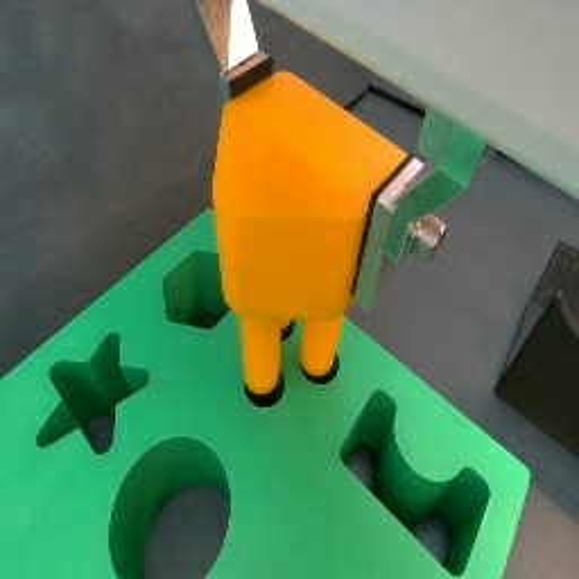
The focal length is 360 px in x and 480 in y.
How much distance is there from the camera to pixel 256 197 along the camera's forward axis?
0.107 m

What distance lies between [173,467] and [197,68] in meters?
0.256

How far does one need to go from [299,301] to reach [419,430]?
0.090 m

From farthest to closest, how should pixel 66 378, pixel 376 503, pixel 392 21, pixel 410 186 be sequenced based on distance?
pixel 66 378
pixel 376 503
pixel 410 186
pixel 392 21

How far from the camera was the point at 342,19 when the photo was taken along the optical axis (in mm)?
77

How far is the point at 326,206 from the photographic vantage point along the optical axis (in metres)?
0.106

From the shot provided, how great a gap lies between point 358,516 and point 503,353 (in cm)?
16.6

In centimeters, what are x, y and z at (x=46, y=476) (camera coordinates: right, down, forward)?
(-10.8, 6.3, 16.0)

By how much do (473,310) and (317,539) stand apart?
0.643 ft

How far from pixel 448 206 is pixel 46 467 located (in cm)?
34.6

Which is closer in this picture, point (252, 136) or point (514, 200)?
point (252, 136)

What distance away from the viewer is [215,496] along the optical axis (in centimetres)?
20.0

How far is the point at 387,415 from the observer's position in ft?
0.619

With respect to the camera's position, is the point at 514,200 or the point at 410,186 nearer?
the point at 410,186

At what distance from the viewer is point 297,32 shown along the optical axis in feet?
1.237

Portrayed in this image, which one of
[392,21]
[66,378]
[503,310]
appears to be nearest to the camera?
[392,21]

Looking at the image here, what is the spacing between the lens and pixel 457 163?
92 mm

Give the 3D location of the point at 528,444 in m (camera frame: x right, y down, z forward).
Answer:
(0.153, 0.071, 0.218)

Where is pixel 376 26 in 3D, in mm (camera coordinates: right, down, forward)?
(19, -41, 72)

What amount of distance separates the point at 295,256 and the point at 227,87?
5.6 cm

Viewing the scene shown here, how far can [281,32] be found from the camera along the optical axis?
36.6cm

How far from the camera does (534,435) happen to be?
0.726 feet

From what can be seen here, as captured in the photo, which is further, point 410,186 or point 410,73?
point 410,186
